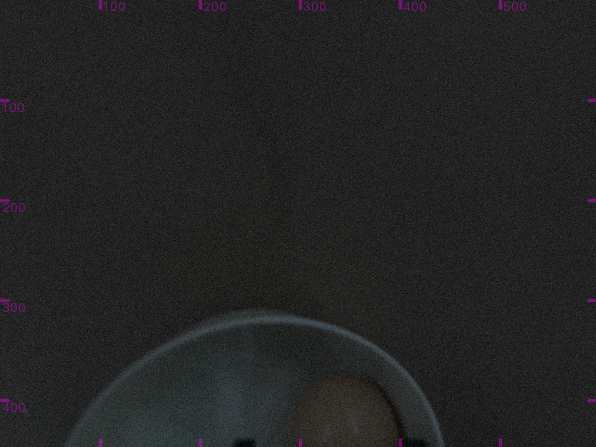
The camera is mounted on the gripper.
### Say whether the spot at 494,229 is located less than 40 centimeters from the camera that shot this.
yes

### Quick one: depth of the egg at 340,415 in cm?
15.2 centimeters

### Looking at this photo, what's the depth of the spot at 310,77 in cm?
16.8 centimeters

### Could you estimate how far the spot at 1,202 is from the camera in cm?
16.9 centimeters

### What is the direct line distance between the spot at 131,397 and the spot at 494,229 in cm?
15.8 centimeters

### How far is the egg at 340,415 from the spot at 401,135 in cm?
10.8 centimeters

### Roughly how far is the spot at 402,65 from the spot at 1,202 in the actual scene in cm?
16.6 centimeters

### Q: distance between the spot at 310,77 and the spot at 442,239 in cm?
8.4 centimeters

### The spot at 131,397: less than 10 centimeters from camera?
no

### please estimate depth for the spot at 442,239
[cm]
17.8 centimeters

